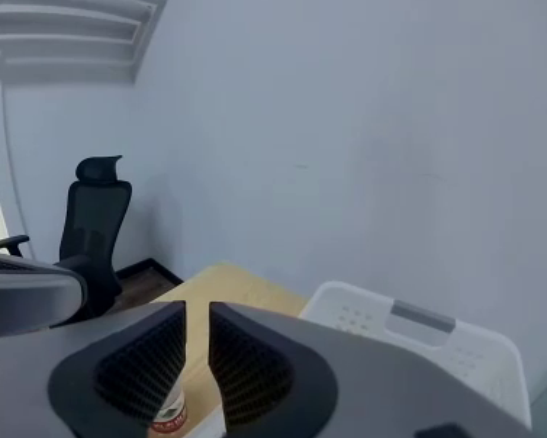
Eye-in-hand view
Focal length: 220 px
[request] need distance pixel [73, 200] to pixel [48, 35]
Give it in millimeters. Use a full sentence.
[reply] Pixel [73, 200] and pixel [48, 35] are 1076 millimeters apart.
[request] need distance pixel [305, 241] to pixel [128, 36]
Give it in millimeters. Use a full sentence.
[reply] Pixel [305, 241] and pixel [128, 36] are 1724 millimeters apart.
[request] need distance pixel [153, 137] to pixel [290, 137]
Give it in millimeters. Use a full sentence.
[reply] Pixel [153, 137] and pixel [290, 137] are 946 millimeters apart.
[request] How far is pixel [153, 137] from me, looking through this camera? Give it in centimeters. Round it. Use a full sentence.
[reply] Pixel [153, 137] sits 119 centimeters from the camera.
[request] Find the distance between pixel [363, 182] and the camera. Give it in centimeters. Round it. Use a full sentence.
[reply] The distance between the lens and pixel [363, 182] is 72 centimeters.
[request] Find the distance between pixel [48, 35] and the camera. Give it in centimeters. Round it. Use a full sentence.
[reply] The distance from the camera to pixel [48, 35] is 56 centimeters.
